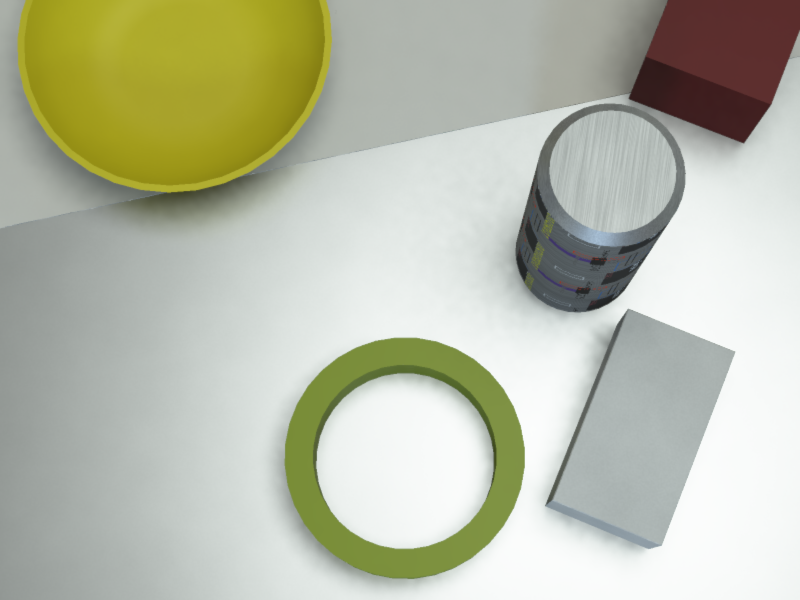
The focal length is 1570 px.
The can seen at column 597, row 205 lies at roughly 55.4 centimetres from the camera.
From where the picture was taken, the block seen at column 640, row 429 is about 63.6 centimetres away.
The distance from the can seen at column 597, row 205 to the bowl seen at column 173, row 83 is 23.3 centimetres.
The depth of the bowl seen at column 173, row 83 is 70.0 centimetres.
